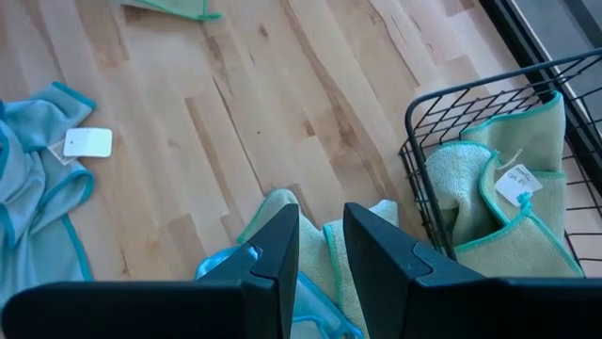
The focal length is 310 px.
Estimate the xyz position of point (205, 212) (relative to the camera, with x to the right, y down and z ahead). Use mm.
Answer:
(-110, 51, 357)

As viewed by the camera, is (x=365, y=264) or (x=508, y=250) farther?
(x=508, y=250)

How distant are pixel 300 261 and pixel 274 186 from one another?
0.312 ft

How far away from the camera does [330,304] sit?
0.288 metres

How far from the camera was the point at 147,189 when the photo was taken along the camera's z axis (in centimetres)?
36.2

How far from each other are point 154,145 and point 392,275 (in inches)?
14.40

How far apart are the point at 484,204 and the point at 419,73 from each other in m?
0.180

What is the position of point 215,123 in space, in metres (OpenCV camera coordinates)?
(-0.102, -0.054, 0.375)

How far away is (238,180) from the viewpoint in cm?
36.3

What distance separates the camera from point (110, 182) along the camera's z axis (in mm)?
365

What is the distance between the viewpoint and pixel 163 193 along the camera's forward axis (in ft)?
1.186

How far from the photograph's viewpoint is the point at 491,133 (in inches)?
13.10

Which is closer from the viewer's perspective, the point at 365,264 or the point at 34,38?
the point at 365,264

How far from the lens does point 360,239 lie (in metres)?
0.087

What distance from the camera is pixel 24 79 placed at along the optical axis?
1.276 ft

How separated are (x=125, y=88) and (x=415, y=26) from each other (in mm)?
379

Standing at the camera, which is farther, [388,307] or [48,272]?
[48,272]

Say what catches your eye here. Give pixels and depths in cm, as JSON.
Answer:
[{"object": "green towel", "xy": [489, 203], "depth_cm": 28.5}]
